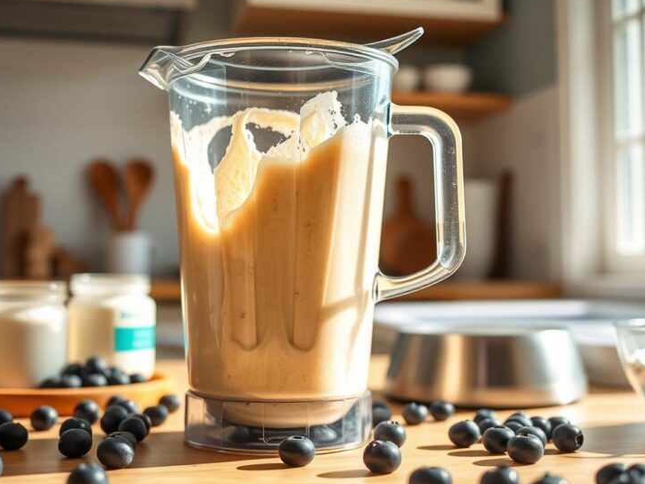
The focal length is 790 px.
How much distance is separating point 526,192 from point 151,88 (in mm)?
1377

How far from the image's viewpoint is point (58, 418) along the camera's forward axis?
77cm

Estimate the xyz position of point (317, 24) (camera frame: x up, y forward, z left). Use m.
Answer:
(0.74, 2.72, 0.02)

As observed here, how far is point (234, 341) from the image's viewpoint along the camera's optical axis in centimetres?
60

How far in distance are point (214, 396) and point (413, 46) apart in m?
2.69

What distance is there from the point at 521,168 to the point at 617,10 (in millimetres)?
584

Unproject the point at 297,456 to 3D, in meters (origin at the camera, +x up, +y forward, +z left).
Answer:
(-0.14, 0.54, 0.02)

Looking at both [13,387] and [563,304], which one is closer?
[13,387]

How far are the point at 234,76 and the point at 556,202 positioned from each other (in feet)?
6.35

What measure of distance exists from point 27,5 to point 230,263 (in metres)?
2.21

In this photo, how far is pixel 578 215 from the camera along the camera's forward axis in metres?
2.34

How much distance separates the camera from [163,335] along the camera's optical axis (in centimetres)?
210

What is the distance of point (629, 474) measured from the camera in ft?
1.43

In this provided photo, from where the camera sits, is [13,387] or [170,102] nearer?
[170,102]

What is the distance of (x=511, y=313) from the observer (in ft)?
6.19

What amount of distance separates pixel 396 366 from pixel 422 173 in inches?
89.6

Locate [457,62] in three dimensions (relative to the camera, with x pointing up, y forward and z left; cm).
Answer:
(71, 314, -53)

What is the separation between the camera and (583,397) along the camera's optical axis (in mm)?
856

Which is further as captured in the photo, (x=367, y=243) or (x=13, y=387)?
(x=13, y=387)

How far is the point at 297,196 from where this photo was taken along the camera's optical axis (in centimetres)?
60

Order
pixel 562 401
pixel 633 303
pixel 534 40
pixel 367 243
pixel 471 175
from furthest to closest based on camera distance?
pixel 471 175 > pixel 534 40 > pixel 633 303 > pixel 562 401 > pixel 367 243

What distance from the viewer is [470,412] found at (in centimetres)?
79

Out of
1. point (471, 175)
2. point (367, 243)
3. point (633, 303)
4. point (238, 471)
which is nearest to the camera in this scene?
point (238, 471)
